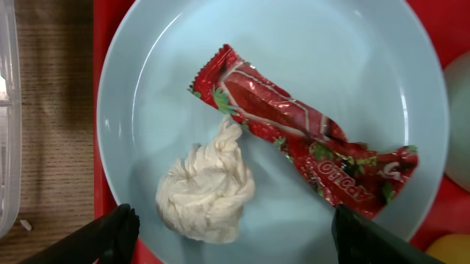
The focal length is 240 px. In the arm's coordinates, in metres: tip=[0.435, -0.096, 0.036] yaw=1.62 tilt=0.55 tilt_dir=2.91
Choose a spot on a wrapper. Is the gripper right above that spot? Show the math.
Wrapper: at (294, 125)
Going straight down, the gripper lands at: (227, 206)
Offset right in the picture: about 0.031 m
Offset up in the picture: about 0.040 m
Picture right, in the arm's axes = (cos(yaw), sin(yaw)) = (cos(1.62), sin(1.62)) = (-0.049, 0.999)
Picture up, in the arm's axes = (-sin(yaw), cos(yaw)) = (-0.999, -0.049)
Move = offset right * picture right + offset up * picture up = 0.031 * (-0.049, 0.999) + 0.040 * (-0.999, -0.049) = (-0.041, 0.029) m
Target = tip + move = (0.435, -0.096) + (-0.041, 0.029) = (0.394, -0.067) m
Distance to move = sqrt((-0.041)^2 + 0.029^2) = 0.050 m
Lined up (within 0.02 m)? 0.050 >= 0.02, so no
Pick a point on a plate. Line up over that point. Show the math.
Plate: at (147, 89)
Going straight down, the gripper lands at: (227, 206)
Offset right in the picture: about -0.040 m
Offset up in the picture: about 0.057 m
Picture right, in the arm's axes = (cos(yaw), sin(yaw)) = (cos(1.62), sin(1.62)) = (-0.049, 0.999)
Picture up, in the arm's axes = (-sin(yaw), cos(yaw)) = (-0.999, -0.049)
Move = offset right * picture right + offset up * picture up = -0.040 * (-0.049, 0.999) + 0.057 * (-0.999, -0.049) = (-0.055, -0.043) m
Target = tip + move = (0.435, -0.096) + (-0.055, -0.043) = (0.380, -0.139) m
Distance to move = sqrt((-0.055)^2 + (-0.043)^2) = 0.070 m
Lined up before the move (within 0.02 m)? 0.070 >= 0.02, so no
